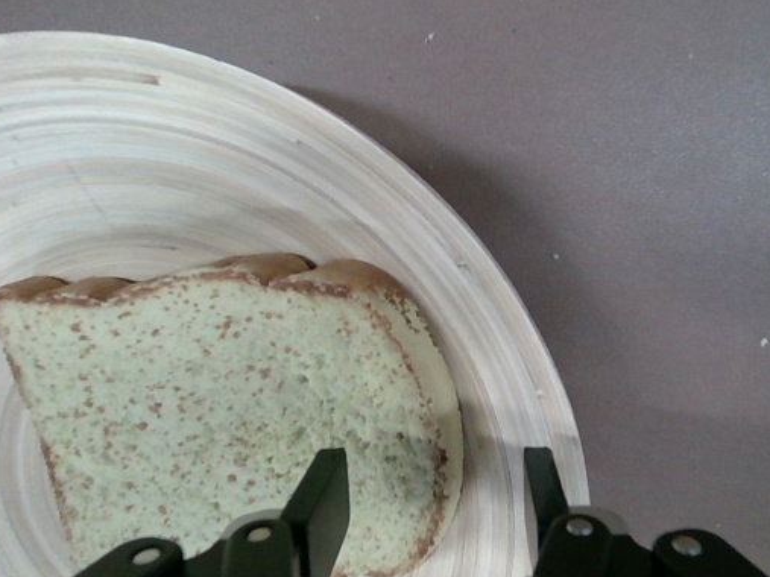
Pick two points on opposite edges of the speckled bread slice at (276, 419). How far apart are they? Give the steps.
Physical size ≈ 13.5 cm
Endpoints: (43, 443), (456, 402)
Size in pixels = sqrt((456 - 43)^2 + (443 - 402)^2) = 415 px
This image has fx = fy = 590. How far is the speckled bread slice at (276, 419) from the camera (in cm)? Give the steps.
Depth = focal length * physical size / size in pixels = 590 * 13.5 / 415 = 19.2 cm
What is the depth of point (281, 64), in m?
0.202
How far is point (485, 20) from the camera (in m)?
0.193
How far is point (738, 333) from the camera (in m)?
0.200
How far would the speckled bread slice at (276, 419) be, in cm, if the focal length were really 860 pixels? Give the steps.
Depth = focal length * physical size / size in pixels = 860 * 13.5 / 415 = 28.0 cm
